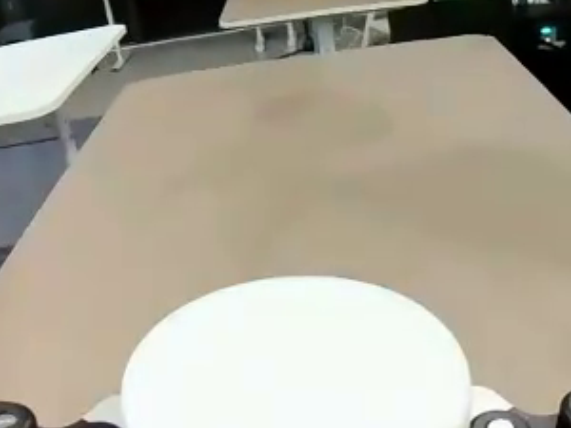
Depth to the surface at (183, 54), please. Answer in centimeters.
457.7 cm.
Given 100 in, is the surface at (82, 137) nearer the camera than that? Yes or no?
No.
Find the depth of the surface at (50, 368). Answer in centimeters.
46.8 cm.
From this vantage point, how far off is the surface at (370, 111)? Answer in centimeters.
82.0 cm.
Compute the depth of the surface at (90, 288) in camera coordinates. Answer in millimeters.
556 mm.
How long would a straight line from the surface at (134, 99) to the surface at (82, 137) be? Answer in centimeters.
268.2 cm.
